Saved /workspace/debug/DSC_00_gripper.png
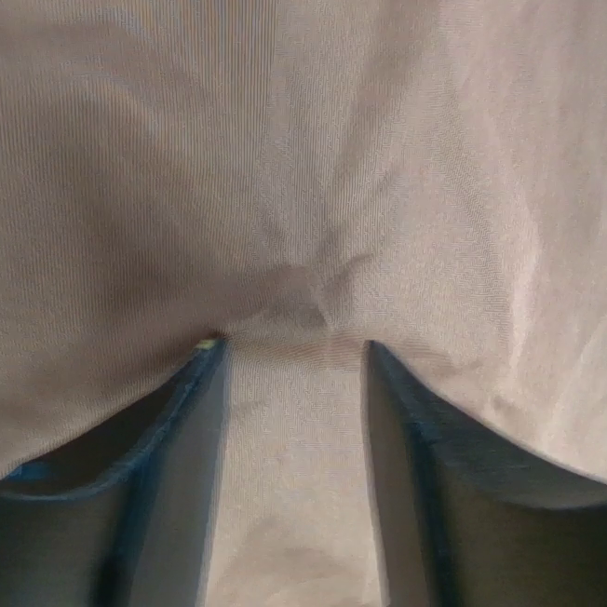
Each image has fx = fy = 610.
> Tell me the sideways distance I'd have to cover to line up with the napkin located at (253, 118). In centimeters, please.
1 centimetre left
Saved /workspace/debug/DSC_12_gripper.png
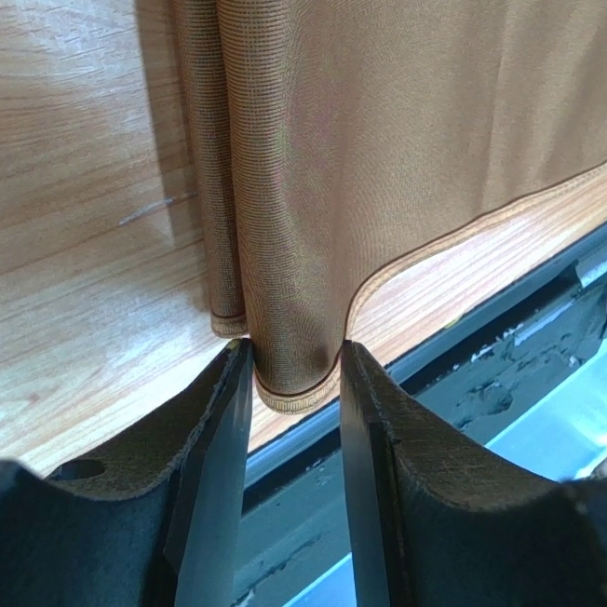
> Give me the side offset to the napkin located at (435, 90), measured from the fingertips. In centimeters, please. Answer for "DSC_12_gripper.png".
4 centimetres right
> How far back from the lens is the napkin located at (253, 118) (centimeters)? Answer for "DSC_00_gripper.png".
14 centimetres
